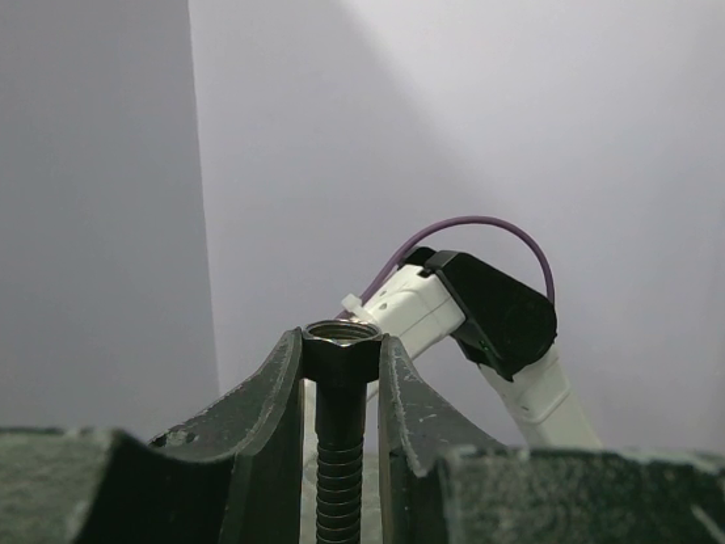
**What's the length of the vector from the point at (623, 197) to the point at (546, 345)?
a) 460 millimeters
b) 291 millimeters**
a

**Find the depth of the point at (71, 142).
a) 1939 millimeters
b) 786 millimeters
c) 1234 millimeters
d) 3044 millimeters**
b

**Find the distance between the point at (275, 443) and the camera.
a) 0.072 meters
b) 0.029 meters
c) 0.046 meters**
a

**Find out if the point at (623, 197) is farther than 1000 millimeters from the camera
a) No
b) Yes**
a

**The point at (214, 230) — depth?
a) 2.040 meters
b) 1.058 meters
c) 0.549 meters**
b

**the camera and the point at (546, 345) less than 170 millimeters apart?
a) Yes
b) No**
b

